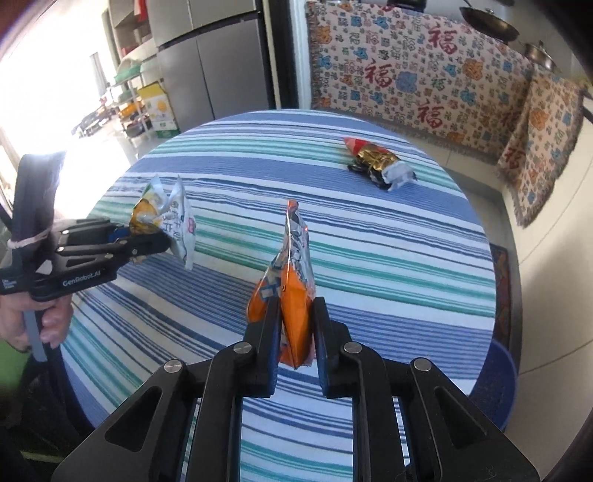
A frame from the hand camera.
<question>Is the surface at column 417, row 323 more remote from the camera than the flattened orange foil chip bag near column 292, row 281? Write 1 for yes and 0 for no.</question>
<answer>1</answer>
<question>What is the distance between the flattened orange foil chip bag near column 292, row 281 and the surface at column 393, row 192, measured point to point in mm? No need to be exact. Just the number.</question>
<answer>210</answer>
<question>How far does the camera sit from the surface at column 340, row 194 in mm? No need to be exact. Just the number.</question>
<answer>258</answer>
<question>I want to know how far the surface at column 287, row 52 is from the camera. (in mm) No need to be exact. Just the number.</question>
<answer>706</answer>
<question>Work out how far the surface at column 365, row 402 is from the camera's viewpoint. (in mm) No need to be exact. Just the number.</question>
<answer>50</answer>
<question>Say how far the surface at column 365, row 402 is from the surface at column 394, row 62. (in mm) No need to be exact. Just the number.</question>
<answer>1004</answer>
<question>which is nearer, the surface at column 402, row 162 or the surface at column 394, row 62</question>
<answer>surface at column 402, row 162</answer>
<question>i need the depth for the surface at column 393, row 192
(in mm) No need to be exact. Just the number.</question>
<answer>259</answer>
